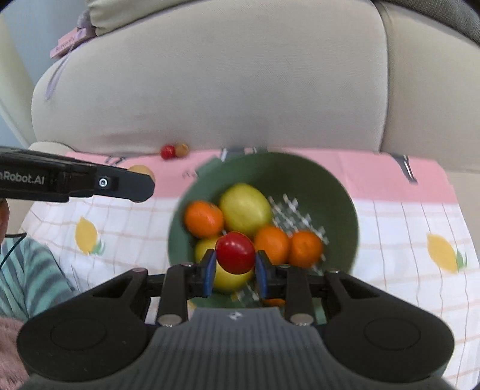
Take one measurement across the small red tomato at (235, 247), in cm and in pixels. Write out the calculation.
True size ≈ 2.6 cm
Endpoints: (235, 232), (235, 274)
Apparent size = 274 - 232 = 42 px
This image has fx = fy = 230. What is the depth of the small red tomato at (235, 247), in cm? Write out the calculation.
Distance from the camera = focal length × true size / apparent size = 230 × 2.6 / 42 = 14.2 cm
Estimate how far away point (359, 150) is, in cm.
32.5
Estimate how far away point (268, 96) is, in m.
0.302
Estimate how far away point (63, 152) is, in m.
0.451
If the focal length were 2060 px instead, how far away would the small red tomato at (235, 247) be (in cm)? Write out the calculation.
Distance from the camera = focal length × true size / apparent size = 2060 × 2.6 / 42 = 127.5 cm
